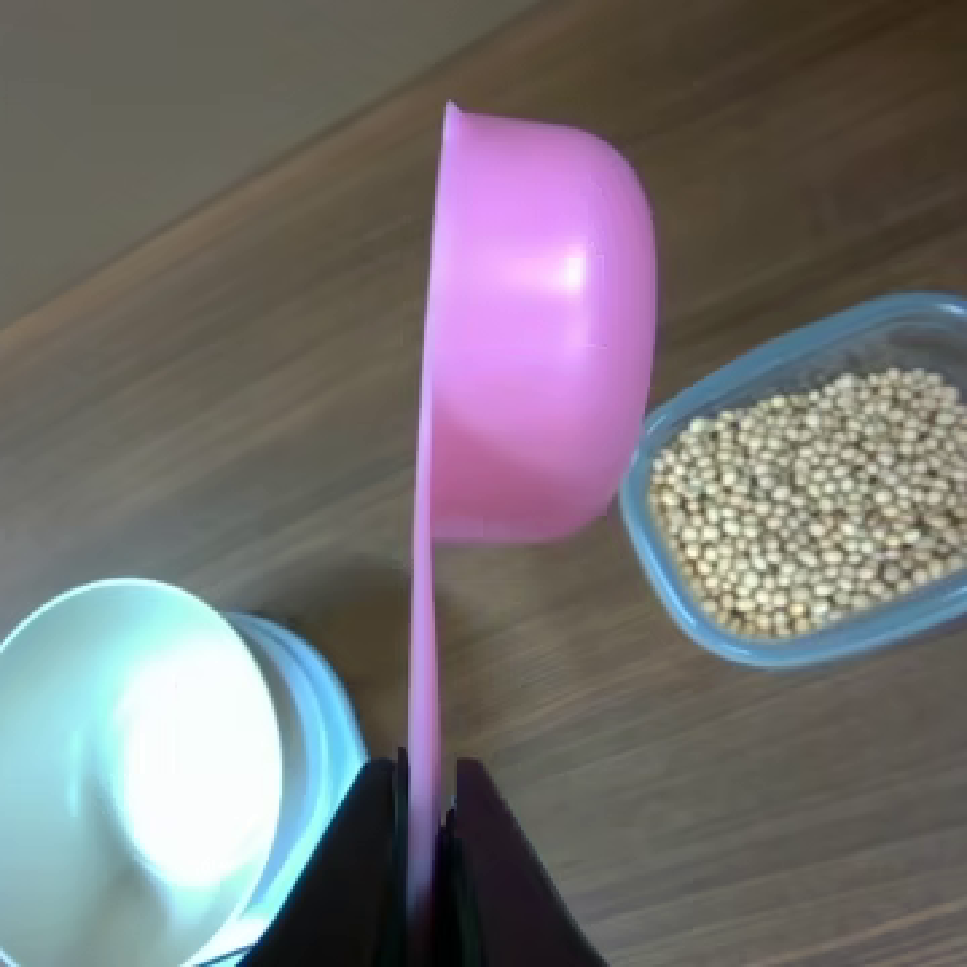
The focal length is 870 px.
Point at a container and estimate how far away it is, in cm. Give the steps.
Location: (914, 331)
Edges: (784, 337), (928, 626)
Apparent size = sqrt((928 - 784)**2 + (626 - 337)**2) = 323 px
Actual size ~ 12.2 cm
Distance from the camera = focal length * actual size / apparent size = 870 * 12.2 / 323 = 32.9 cm
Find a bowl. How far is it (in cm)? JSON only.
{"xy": [116, 748], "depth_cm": 43.3}
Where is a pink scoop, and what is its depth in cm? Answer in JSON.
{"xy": [538, 323], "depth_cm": 11.7}
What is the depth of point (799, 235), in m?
0.435
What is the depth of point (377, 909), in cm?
6.3
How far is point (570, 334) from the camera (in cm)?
11.7
